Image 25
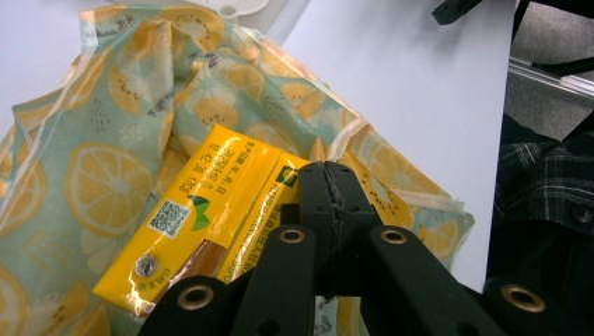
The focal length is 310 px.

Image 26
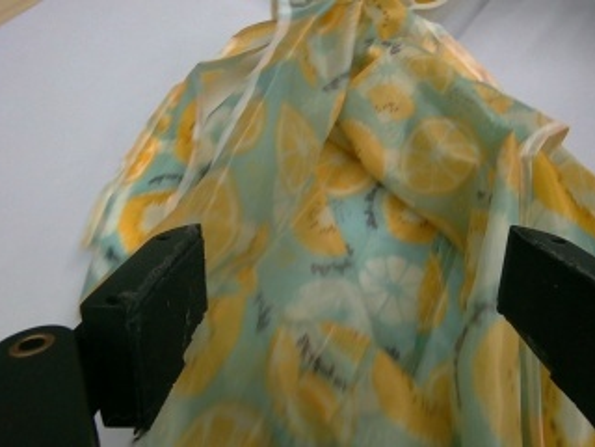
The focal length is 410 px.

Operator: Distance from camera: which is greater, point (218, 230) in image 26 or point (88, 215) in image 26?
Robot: My answer is point (88, 215) in image 26.
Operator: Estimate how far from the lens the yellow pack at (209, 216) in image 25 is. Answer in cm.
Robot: 11.2 cm, roughly.
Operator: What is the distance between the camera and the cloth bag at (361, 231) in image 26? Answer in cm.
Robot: About 24.0 cm.
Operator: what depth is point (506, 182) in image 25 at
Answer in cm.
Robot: Maybe 29.6 cm.
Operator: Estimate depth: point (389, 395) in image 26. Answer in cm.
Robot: The depth is 15.1 cm.
